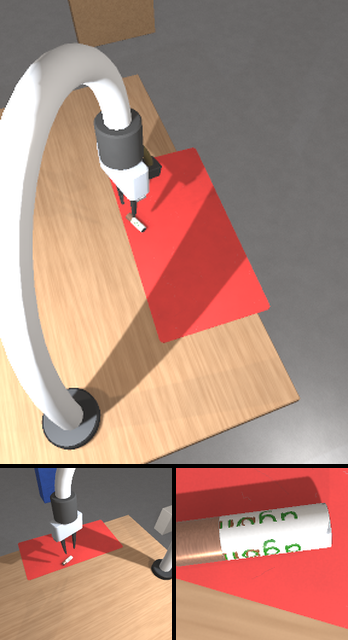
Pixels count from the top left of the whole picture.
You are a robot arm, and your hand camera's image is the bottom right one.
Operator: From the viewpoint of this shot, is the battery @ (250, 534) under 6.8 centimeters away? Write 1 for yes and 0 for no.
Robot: 0
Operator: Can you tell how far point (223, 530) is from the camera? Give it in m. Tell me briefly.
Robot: The z-distance from the camera to point (223, 530) is 0.134 meters.
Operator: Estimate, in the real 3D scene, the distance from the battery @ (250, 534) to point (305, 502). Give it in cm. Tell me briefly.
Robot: Point (305, 502) lies at a distance from the battery @ (250, 534) of about 2.4 centimeters.
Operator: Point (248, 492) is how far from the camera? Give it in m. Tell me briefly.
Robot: Relative to the camera, point (248, 492) sits at a depth of 0.143 meters.
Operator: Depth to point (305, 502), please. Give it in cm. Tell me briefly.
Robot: Seen from the camera, point (305, 502) lies at a depth of 14.4 centimeters.
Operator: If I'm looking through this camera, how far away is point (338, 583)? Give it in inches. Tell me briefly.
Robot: Point (338, 583) lies at roughly 6.0 inches from the camera.
